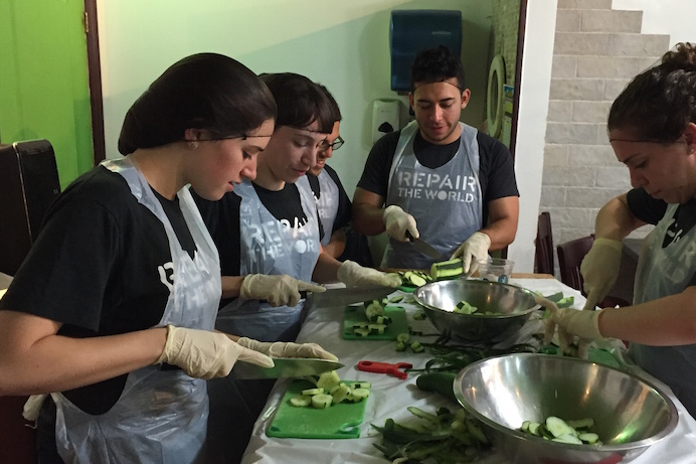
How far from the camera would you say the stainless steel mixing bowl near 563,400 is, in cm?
162.6
